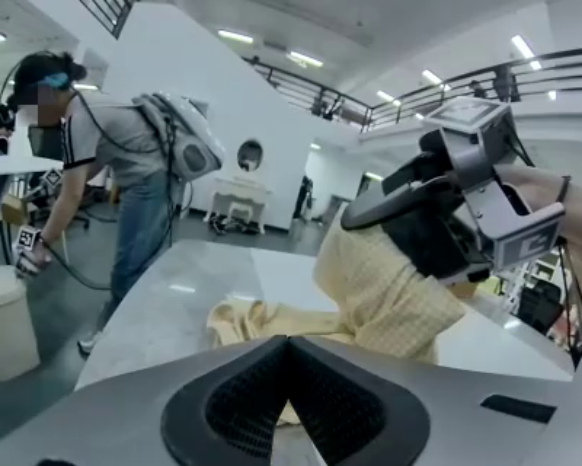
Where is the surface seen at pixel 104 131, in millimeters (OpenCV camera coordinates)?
(-636, -344, 570)

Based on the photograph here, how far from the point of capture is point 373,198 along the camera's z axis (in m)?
0.196

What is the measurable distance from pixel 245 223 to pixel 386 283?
3596 mm

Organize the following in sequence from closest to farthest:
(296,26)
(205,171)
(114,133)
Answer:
(114,133), (205,171), (296,26)

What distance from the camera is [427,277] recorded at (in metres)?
0.179

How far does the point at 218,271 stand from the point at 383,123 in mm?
6176

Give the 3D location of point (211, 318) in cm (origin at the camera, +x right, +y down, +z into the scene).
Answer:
(-9.7, 10.6, 25.3)

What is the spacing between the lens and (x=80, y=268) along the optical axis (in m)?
1.268

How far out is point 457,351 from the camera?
14.21 inches

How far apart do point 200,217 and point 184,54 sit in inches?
112.54

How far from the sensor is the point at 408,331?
6.67 inches

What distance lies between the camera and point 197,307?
313 millimetres

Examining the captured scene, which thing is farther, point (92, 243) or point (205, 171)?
point (92, 243)

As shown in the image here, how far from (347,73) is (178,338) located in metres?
9.271

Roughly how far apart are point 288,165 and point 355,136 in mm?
2853

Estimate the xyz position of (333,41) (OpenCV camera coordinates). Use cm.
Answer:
(137.6, -595.7, 548.6)

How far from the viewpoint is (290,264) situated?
23.71 inches

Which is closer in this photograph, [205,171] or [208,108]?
[205,171]

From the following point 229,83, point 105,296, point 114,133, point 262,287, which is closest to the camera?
point 262,287

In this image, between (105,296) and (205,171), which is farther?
(105,296)

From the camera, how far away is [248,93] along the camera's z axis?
3400 mm

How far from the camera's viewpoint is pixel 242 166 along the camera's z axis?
3.720m

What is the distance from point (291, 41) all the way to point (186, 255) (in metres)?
8.424
